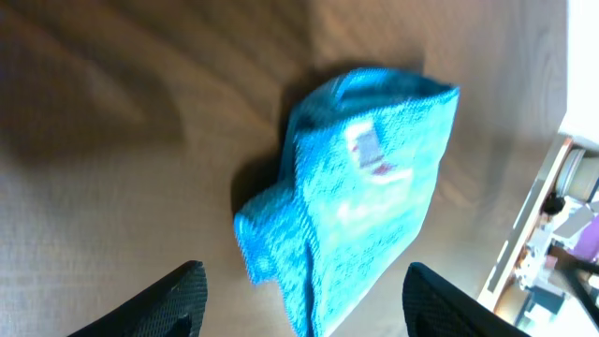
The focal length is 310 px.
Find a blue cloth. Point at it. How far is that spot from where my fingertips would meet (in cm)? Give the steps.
Where the fingertips would meet: at (298, 276), depth ≈ 9.5 cm
Blue cloth: at (329, 225), depth ≈ 15.8 cm
Forward = object depth - fingertip depth = 15.8 - 9.5 = 6.3 cm
Right of the fingertips ≈ 1.6 cm
Down from the fingertips ≈ -0.5 cm
Straight-line distance = √(forward² + right² + down²) = √(6.3² + 1.6² + (-0.5)²) = 6.5 cm
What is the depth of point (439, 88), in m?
0.203
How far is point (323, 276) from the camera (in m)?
0.165
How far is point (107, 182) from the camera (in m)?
0.113
